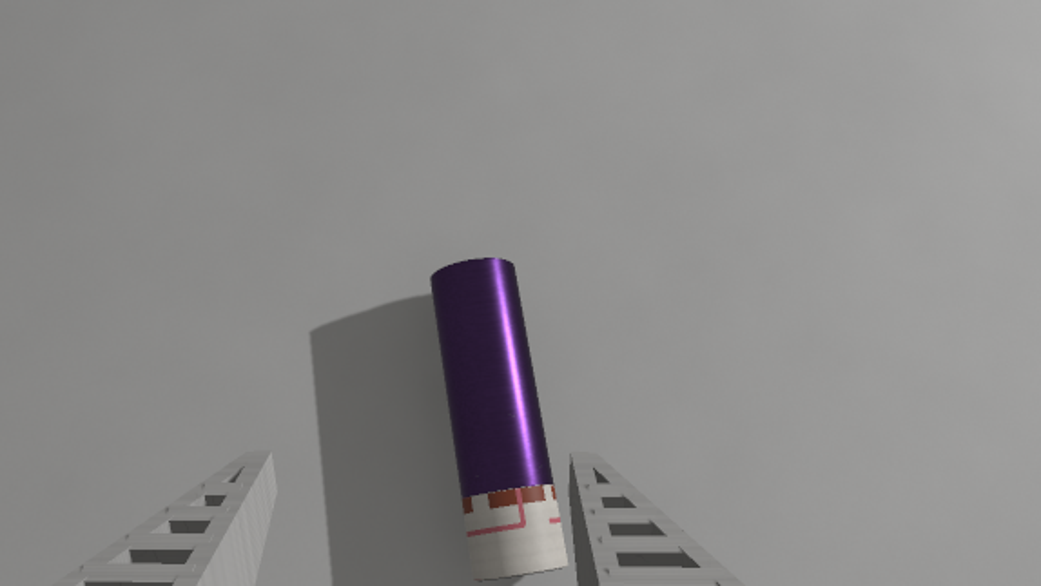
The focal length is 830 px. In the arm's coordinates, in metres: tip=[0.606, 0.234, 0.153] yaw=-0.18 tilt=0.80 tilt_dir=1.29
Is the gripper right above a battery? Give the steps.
Battery: at (496, 421)
Going straight down, the gripper lands at: (412, 503)
Gap right in the image ≈ 0.017 m
Gap up in the image ≈ 0.016 m
Image right, in the arm's axes = (cos(yaw), sin(yaw)) = (cos(-0.18), sin(-0.18)) = (0.984, -0.179)
Image up, in the arm's axes = (-sin(yaw), cos(yaw)) = (0.179, 0.984)
Move = gap right × image right + gap up × image up = 0.017 × (0.984, -0.179) + 0.016 × (0.179, 0.984) = (0.020, 0.013) m
Target = tip + move = (0.606, 0.234) + (0.020, 0.013) = (0.626, 0.247) m
Length of the move = √(0.020² + 0.013²) = 0.024 m
Lined up (within 0.02 m)? 0.024 ≥ 0.02, so no
